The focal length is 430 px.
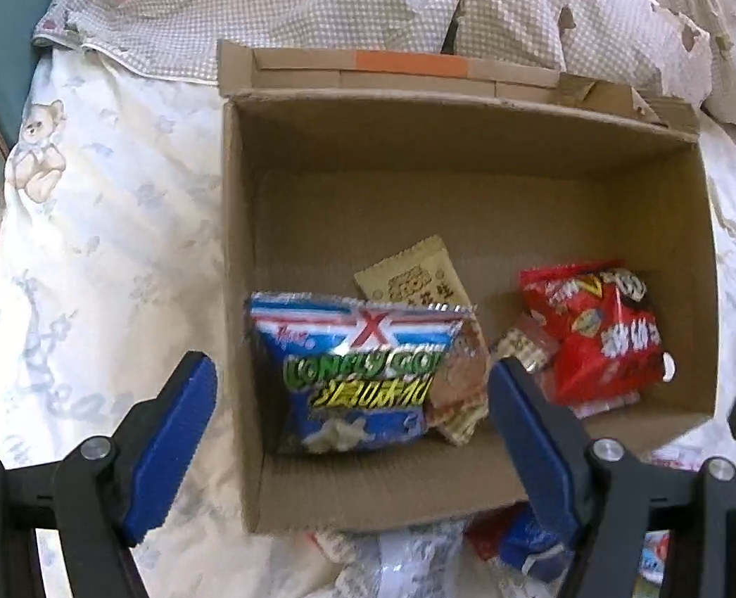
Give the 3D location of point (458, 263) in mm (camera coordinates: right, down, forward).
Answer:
(59, -22, 275)

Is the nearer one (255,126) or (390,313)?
(255,126)

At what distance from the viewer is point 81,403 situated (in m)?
0.236

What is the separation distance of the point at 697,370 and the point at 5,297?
509 millimetres

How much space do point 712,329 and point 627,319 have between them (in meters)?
0.063

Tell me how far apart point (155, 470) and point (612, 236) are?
1.101 feet

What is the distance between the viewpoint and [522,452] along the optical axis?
9.1 cm

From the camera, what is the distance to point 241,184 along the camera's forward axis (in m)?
0.188

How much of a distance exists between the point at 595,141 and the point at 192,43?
0.426 metres

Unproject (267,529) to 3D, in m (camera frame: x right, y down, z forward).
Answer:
(-0.040, 0.097, 0.158)

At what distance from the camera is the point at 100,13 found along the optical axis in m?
0.405

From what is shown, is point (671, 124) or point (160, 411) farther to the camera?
point (671, 124)

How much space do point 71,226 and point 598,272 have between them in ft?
1.313

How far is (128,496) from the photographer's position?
6.4cm

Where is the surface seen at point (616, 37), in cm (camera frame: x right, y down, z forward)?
(25.7, -25.4, 32.6)

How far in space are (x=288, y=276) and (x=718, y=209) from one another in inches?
19.89

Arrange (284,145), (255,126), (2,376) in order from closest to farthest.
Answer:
(255,126)
(284,145)
(2,376)

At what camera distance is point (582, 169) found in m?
0.270

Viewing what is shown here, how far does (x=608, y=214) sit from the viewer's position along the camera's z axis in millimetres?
301

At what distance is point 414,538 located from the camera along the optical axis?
0.645 ft

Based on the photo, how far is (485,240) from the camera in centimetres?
28.0

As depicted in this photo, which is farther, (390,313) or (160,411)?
(390,313)

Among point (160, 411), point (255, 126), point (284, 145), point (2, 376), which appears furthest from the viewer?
point (2, 376)
